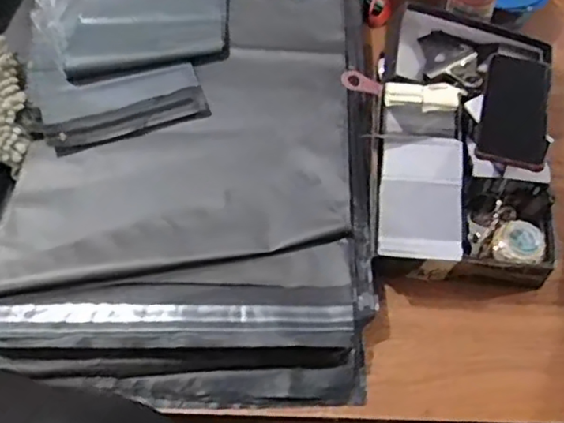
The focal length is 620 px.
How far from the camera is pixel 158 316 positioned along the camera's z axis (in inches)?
27.02

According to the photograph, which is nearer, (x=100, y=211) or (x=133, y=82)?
(x=100, y=211)

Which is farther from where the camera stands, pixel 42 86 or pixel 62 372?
pixel 42 86

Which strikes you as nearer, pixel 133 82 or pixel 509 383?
pixel 509 383

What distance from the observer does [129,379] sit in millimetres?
695

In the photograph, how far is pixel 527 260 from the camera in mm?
680

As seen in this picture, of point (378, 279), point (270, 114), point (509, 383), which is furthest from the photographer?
point (270, 114)

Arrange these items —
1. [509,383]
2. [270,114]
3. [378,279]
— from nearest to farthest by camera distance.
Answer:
[509,383]
[378,279]
[270,114]

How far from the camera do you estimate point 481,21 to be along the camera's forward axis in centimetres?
82.4

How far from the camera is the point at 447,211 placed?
0.682 m

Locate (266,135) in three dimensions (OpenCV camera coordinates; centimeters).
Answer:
(-1.9, -10.1, 81.5)

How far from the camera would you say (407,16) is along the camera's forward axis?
0.778 meters

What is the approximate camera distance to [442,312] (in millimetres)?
724

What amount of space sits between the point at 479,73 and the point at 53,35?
0.619 metres

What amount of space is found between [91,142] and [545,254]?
1.891 ft

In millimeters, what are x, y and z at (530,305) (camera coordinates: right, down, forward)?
(292, 110, 709)

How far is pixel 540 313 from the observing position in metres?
0.704

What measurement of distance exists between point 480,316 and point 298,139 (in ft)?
1.043

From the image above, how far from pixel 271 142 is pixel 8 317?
0.358 meters

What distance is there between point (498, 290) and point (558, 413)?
14.7 cm

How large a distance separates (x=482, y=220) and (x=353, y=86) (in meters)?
0.247

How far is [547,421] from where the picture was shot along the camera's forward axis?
2.135 ft

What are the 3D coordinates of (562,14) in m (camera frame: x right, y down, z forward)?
(0.452, -0.318, 0.943)
